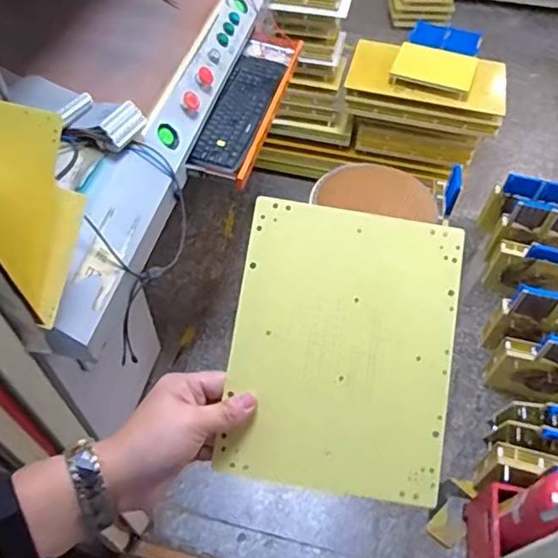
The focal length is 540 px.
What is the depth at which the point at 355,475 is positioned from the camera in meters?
0.477

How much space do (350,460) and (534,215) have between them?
1554 mm

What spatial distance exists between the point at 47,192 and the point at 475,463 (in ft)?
4.359

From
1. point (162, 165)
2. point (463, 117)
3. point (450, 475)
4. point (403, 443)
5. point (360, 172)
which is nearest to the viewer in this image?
point (403, 443)

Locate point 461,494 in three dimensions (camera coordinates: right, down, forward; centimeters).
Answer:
(51.0, 60.0, 155.2)

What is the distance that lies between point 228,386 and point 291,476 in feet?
0.304

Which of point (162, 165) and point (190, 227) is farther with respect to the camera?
point (190, 227)

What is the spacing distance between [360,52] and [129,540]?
5.374ft

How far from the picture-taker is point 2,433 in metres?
0.671

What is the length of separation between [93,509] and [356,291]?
275mm

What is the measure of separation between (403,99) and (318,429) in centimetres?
153.7

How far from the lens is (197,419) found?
444 mm

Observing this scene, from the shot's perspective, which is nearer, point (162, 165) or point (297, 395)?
point (297, 395)

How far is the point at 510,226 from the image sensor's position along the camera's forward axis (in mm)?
1823

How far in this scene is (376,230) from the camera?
50.0cm

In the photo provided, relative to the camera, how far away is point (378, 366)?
48.8cm

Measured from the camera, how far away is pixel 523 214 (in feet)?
5.833

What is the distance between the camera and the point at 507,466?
4.461ft

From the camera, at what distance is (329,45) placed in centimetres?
174.2

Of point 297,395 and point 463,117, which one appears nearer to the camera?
point 297,395

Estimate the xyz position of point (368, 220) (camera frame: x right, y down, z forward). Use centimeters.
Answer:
(8.3, -5.4, 50.0)

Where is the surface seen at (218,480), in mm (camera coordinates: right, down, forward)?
(-163, 535, 1477)

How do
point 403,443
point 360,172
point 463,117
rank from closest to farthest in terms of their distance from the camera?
point 403,443, point 360,172, point 463,117
